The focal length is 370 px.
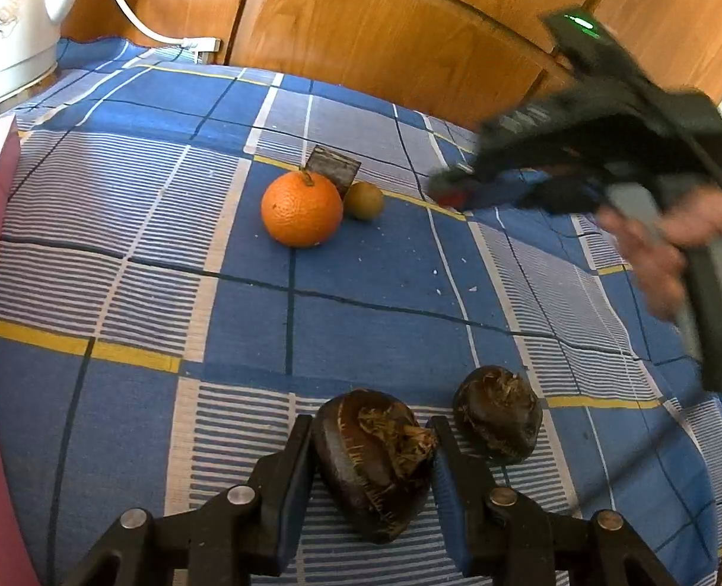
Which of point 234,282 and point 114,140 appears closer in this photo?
point 234,282

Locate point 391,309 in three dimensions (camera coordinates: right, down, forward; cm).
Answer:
(1.5, 0.8, 17.8)

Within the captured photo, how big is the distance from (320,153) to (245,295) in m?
0.092

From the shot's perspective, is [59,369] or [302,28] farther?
[302,28]

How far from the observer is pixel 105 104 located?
0.207m

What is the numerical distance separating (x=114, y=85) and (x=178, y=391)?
303 mm

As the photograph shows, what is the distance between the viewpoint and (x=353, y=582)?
88mm

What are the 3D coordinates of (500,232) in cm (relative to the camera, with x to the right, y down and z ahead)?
(11.5, -5.2, 28.6)

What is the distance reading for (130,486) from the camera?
83mm

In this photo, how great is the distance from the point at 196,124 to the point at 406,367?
0.724 feet

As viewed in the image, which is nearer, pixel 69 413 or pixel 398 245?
pixel 69 413

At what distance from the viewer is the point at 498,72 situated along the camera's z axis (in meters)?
0.402

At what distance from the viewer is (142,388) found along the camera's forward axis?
0.105 meters

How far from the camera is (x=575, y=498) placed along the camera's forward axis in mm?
139

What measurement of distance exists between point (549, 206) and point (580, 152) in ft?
0.273

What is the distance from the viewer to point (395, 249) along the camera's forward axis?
214 millimetres

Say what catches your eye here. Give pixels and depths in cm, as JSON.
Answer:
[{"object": "dark block", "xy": [334, 167], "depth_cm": 19.0}, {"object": "small yellow-brown fruit", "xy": [365, 201], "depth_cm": 21.0}, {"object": "blue checked cloth", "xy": [372, 327], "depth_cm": 16.6}, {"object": "dark brown shrivelled fruit", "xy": [372, 473], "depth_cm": 9.1}]

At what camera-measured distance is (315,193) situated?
0.543 ft
